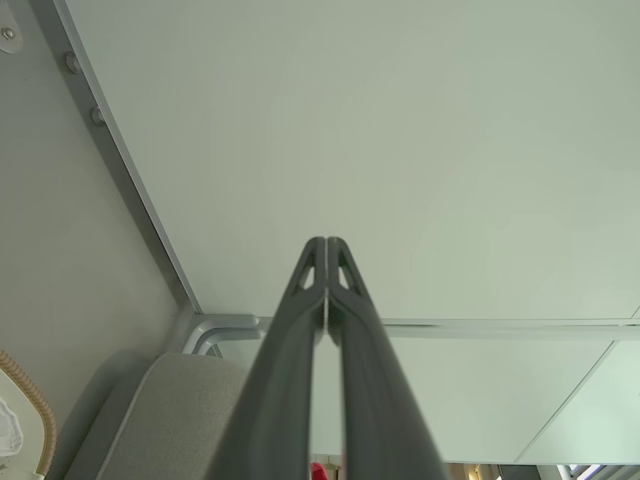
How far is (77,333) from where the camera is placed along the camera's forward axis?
572 mm

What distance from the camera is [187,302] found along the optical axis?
0.947 m

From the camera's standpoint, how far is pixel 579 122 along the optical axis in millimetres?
498

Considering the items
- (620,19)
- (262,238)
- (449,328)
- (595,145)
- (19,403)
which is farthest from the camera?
(449,328)

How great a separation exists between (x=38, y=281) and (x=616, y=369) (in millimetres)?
1319

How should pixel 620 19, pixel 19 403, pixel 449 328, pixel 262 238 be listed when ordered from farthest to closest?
pixel 449 328 → pixel 262 238 → pixel 620 19 → pixel 19 403

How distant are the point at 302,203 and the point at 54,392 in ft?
1.750

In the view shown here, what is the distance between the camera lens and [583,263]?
0.673m

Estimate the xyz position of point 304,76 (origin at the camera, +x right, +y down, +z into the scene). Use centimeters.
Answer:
(-2.3, -25.3, 49.2)

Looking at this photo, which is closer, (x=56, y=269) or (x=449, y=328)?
(x=56, y=269)

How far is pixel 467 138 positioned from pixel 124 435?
0.763m

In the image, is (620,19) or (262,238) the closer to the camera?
(620,19)

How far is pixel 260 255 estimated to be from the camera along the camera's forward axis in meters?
0.733

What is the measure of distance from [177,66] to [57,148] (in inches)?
10.06

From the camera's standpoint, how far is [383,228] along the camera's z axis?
2.175 ft

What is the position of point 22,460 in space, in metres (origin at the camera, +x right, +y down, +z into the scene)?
(-0.349, 0.260, 0.362)

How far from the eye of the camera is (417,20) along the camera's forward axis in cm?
43.5

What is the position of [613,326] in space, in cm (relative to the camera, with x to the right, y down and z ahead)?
(71.2, 21.0, 77.6)

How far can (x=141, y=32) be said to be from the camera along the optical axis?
467mm

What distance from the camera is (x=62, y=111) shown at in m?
0.540

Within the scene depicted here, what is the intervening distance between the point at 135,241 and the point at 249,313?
0.331 m

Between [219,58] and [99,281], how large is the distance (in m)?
0.476

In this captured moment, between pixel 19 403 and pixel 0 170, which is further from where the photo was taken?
pixel 0 170
